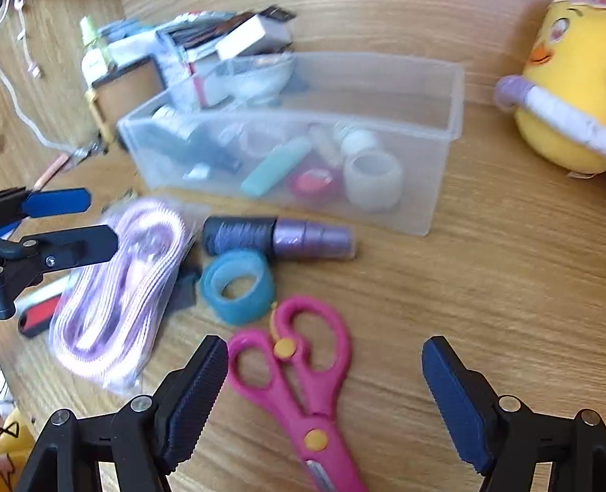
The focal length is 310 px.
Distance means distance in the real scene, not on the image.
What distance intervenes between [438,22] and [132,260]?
0.39 m

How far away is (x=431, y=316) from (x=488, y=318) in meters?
0.03

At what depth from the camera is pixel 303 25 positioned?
346mm

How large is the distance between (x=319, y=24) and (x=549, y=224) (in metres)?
0.36

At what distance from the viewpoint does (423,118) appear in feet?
0.88

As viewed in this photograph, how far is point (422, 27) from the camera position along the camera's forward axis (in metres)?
0.28

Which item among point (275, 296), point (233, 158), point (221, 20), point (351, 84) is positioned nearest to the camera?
point (275, 296)

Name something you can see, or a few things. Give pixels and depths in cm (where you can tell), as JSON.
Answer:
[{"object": "bagged pink-purple rope", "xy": [120, 281]}, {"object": "yellow bunny-eared plush", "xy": [584, 92]}, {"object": "clear plastic bin", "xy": [449, 97]}, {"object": "teal tape roll", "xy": [237, 286]}, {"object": "purple-capped dark tube", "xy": [280, 239], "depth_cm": 17.0}]

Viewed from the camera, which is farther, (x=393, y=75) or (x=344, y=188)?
(x=393, y=75)

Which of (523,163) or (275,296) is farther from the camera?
(523,163)

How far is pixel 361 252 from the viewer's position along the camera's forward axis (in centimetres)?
18.1

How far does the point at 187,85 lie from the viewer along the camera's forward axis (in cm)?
27.1

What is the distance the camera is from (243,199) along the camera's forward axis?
0.772 feet

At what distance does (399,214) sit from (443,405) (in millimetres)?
120

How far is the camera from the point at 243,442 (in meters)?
0.12

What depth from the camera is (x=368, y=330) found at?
0.476 feet

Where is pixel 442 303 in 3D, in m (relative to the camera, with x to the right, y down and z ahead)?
(0.073, 0.030, 0.148)

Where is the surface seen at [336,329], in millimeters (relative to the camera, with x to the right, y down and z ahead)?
(16, 40, 144)
